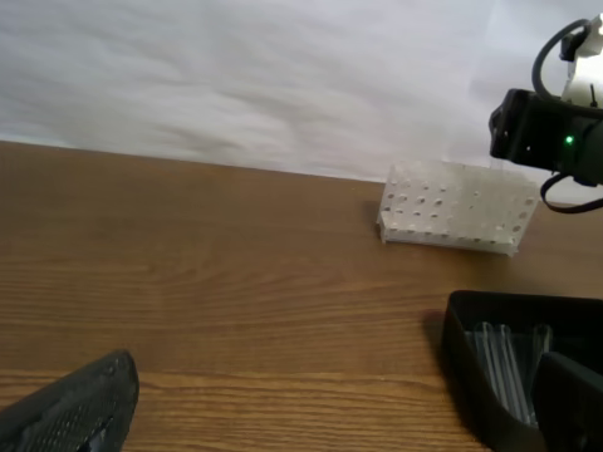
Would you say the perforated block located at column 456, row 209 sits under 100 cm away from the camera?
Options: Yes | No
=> Yes
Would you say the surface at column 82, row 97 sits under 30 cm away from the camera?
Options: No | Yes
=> No
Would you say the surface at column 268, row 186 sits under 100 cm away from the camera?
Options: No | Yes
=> Yes
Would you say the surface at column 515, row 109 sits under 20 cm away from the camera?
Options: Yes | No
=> No
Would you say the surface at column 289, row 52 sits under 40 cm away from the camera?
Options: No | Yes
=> No
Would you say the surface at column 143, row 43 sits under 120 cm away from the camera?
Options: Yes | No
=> Yes
